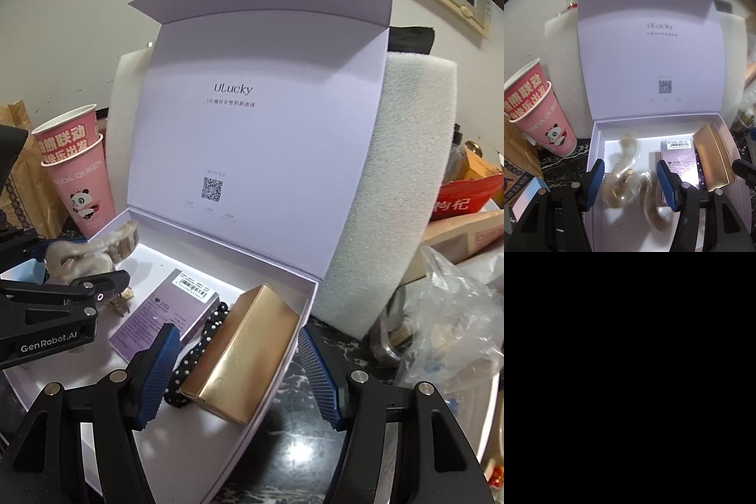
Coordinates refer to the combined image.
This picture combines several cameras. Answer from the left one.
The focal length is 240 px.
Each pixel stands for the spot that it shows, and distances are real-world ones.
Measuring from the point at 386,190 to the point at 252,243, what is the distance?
0.382 ft

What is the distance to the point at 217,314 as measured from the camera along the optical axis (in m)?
0.200

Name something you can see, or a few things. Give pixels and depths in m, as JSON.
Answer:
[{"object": "lilac carton", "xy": [165, 309], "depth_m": 0.184}, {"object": "gold rectangular box", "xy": [244, 349], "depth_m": 0.156}]

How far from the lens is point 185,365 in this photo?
170 millimetres

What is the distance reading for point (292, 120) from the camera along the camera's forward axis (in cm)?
15.9

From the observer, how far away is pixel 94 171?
0.767 feet

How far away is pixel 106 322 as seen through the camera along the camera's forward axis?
208mm

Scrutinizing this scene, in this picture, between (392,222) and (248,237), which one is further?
(248,237)

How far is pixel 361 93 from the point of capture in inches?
5.22

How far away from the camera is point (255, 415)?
0.444ft

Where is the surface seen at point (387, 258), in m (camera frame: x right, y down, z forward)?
(0.103, 0.004, 0.163)

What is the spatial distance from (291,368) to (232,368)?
0.076 m

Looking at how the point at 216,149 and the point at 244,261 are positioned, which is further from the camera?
the point at 244,261

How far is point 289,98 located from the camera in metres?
0.153

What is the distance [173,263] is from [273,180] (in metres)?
0.155

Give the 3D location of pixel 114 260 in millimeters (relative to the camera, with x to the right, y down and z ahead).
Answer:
(-120, 6, 188)

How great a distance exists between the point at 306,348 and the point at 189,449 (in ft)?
0.448

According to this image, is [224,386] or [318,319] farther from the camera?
[318,319]
